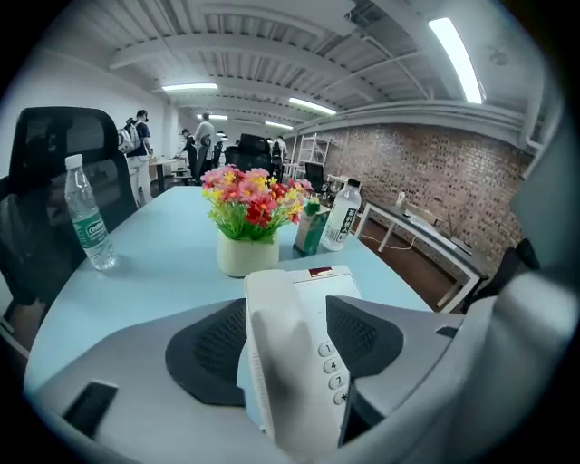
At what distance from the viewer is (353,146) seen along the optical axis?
132.02 inches

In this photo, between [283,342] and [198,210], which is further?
[198,210]

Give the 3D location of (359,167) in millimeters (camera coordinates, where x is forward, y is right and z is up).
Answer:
(3284, 1902, 1699)

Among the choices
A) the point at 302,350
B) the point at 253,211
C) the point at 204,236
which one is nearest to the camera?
the point at 302,350

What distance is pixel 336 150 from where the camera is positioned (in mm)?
4003

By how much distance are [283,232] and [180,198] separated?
1.644 feet

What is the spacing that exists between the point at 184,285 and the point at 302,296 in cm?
20.4

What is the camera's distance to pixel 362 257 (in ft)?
1.177

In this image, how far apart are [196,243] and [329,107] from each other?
475.1 cm

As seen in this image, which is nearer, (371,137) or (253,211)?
(253,211)

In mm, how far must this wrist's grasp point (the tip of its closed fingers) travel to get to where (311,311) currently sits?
53

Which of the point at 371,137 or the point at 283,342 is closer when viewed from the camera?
the point at 283,342

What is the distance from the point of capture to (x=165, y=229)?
0.312 meters

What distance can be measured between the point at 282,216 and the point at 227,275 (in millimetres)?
157

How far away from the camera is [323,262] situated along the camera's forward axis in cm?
31.9

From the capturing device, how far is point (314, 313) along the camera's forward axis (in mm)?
140

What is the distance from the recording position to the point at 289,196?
0.172 metres

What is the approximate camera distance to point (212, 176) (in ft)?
0.536

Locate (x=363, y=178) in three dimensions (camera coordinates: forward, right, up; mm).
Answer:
(3201, 1955, 1332)

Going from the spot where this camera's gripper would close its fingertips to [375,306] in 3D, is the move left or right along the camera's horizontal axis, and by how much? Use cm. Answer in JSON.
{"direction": "right", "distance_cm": 3.7}

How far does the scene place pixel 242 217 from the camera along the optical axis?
0.580ft

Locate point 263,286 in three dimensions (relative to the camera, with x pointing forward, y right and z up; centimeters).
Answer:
(13.3, -2.6, -5.9)

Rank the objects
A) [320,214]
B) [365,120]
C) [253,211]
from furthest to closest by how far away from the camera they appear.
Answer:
[365,120] → [320,214] → [253,211]

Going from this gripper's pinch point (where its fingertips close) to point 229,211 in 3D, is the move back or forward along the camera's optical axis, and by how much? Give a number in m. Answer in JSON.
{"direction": "forward", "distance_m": 0.055}

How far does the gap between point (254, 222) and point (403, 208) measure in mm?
1842

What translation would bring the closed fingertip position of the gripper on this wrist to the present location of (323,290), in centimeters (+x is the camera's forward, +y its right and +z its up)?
(5.5, 3.7, -2.5)

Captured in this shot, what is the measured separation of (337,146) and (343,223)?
187.00 inches
